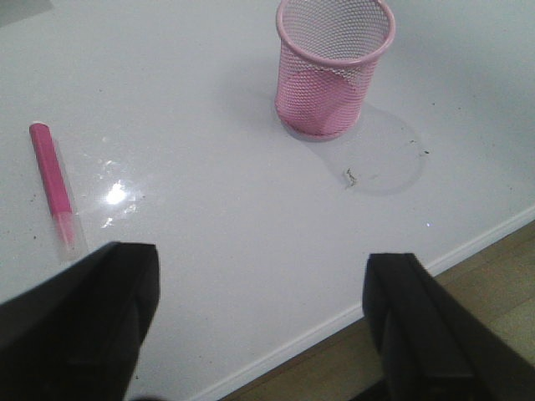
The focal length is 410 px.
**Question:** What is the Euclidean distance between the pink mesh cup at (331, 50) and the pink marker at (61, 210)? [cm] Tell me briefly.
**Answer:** About 26.0 cm, straight-line.

